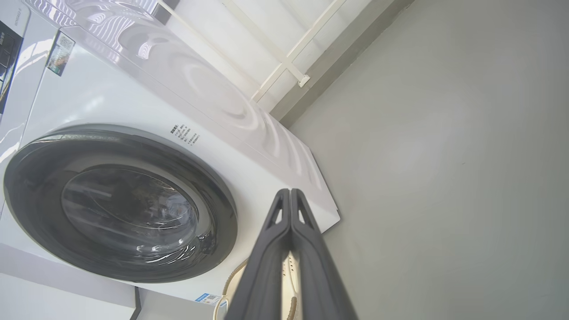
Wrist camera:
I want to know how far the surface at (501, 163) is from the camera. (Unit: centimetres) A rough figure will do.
I'd say 42 centimetres.
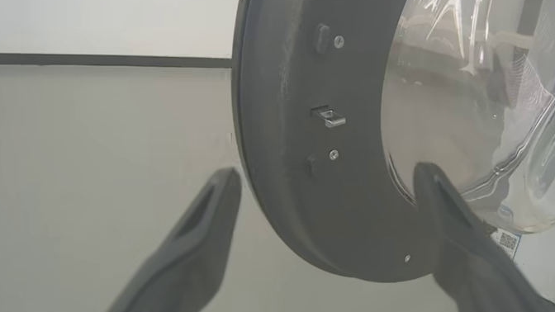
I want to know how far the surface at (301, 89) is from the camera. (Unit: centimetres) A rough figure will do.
I'd say 23 centimetres.
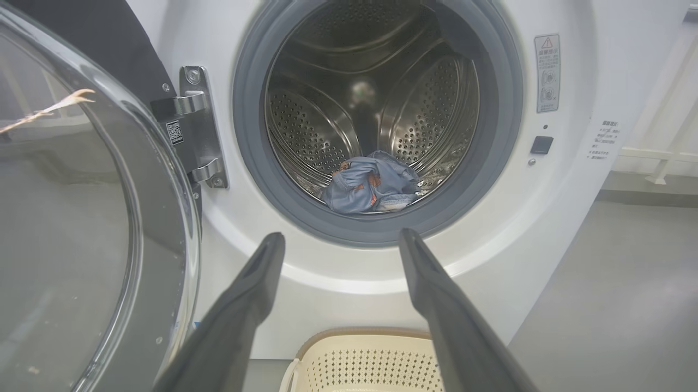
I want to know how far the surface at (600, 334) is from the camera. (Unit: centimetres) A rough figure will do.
I'd say 62 centimetres.
